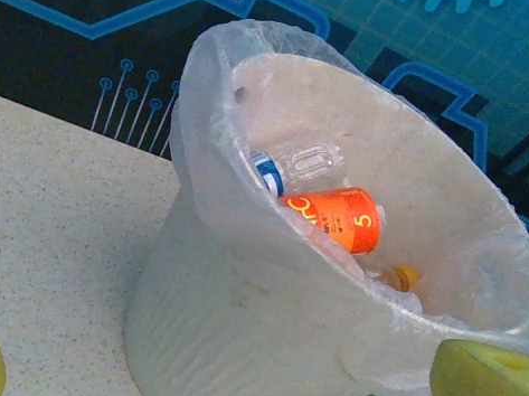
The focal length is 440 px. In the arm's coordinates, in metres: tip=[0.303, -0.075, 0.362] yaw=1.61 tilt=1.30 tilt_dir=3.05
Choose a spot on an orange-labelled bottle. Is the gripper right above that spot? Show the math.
Orange-labelled bottle: at (336, 219)
Where the gripper would land: below the picture
Offset right in the picture ≈ 0.151 m
Offset up in the picture ≈ 0.190 m
Picture right, in the arm's axes = (cos(yaw), sin(yaw)) = (cos(1.61), sin(1.61)) = (-0.039, 0.999)
Picture up, in the arm's axes = (-sin(yaw), cos(yaw)) = (-0.999, -0.039)
Move = offset right × picture right + offset up × picture up = 0.151 × (-0.039, 0.999) + 0.190 × (-0.999, -0.039) = (-0.196, 0.143) m
Goal = tip + move = (0.303, -0.075) + (-0.196, 0.143) = (0.107, 0.068) m
Length of the move = √((-0.196)² + 0.143²) = 0.243 m
Lined up (within 0.02 m)? 0.243 ≥ 0.02, so no
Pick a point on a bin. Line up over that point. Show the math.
Bin: at (233, 358)
Where the gripper would land: below the picture
Offset right in the picture ≈ 0.095 m
Offset up in the picture ≈ 0.096 m
Picture right, in the arm's axes = (cos(yaw), sin(yaw)) = (cos(1.61), sin(1.61)) = (-0.039, 0.999)
Picture up, in the arm's axes = (-sin(yaw), cos(yaw)) = (-0.999, -0.039)
Move = offset right × picture right + offset up × picture up = 0.095 × (-0.039, 0.999) + 0.096 × (-0.999, -0.039) = (-0.100, 0.091) m
Goal = tip + move = (0.303, -0.075) + (-0.100, 0.091) = (0.203, 0.016) m
Length of the move = √((-0.100)² + 0.091²) = 0.135 m
Lined up to begin with (within 0.02 m)? 0.135 ≥ 0.02, so no
